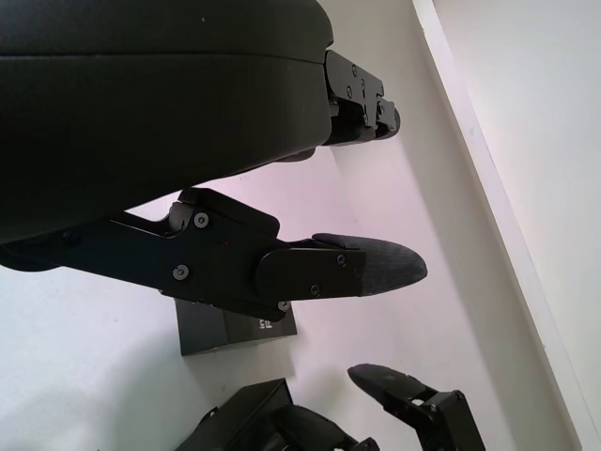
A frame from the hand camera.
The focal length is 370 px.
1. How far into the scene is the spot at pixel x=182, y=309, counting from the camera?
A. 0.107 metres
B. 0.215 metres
B.
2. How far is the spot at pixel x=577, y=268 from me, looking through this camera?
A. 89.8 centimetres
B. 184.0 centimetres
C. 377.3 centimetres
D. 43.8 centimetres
D.
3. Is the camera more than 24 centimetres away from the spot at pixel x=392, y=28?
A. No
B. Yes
B.
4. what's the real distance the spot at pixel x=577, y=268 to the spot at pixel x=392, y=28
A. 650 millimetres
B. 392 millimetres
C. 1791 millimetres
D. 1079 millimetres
B.
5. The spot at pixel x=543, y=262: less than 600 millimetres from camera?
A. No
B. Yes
B.
